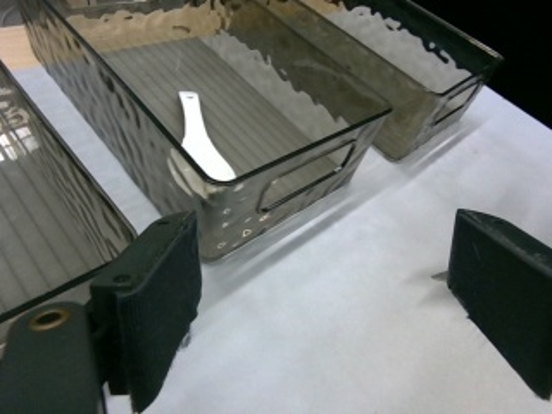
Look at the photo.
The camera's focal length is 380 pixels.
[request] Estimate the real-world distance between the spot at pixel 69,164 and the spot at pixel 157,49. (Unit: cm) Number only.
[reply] 23.8
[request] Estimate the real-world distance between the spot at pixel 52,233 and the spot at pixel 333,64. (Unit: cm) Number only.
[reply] 22.1
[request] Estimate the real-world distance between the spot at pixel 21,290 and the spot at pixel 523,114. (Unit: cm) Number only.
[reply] 55.5
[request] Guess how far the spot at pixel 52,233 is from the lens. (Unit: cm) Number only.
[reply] 22.5
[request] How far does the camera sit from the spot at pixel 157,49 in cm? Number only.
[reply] 37.0
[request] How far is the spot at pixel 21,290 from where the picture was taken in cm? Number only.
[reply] 20.2
